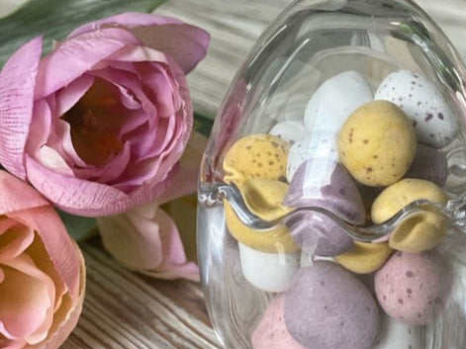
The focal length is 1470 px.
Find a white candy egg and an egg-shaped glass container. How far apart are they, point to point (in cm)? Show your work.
White candy egg: pixel (420, 106), depth ≈ 39.4 cm
Egg-shaped glass container: pixel (348, 211), depth ≈ 37.6 cm
Offset across the image ≈ 3.4 cm
Depth offset = 39.4 - 37.6 = 1.8 cm
Distance = √(offset across the image² + depth offset²) = √(3.4² + 1.8²) = 3.8 cm
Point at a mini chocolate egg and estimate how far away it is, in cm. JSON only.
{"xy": [330, 311], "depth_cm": 38.0}
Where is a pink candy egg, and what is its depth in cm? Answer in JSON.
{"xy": [284, 345], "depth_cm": 39.3}
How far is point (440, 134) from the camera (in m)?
0.395
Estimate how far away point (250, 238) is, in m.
0.387
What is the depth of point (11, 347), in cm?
42.3
